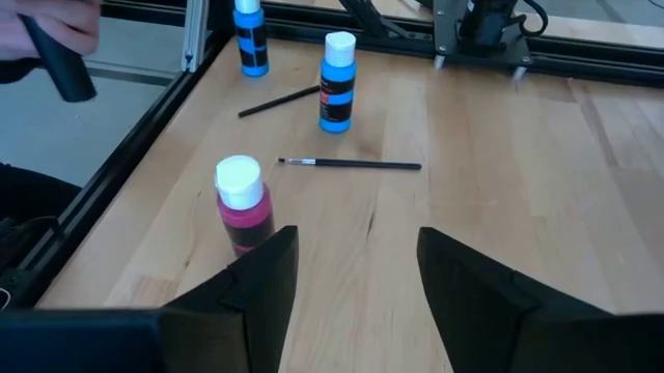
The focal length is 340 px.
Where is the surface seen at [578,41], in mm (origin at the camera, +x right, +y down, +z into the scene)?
(352, -202, 474)

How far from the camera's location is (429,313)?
248 millimetres

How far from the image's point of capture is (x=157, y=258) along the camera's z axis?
10.51 inches

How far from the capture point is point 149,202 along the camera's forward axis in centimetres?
30.1

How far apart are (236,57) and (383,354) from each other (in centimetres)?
39.8

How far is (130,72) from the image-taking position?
181.7 centimetres

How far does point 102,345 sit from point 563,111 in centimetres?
49.3

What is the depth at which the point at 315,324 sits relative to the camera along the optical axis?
240 mm

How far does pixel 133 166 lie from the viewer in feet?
1.092

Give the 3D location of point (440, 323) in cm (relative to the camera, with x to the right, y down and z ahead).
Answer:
(2.9, 3.7, 8.9)

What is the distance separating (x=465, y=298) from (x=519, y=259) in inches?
9.48

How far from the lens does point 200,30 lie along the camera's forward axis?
42.4cm

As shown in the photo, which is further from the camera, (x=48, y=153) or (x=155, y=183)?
(x=48, y=153)

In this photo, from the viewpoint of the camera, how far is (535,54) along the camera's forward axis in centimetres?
45.3

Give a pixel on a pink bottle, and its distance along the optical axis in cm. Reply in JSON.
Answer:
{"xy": [244, 211], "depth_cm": 20.6}

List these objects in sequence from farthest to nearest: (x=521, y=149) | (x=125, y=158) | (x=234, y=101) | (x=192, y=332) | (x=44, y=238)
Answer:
1. (x=234, y=101)
2. (x=521, y=149)
3. (x=125, y=158)
4. (x=44, y=238)
5. (x=192, y=332)

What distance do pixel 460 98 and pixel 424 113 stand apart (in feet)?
0.193

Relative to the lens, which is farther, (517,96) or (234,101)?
(517,96)
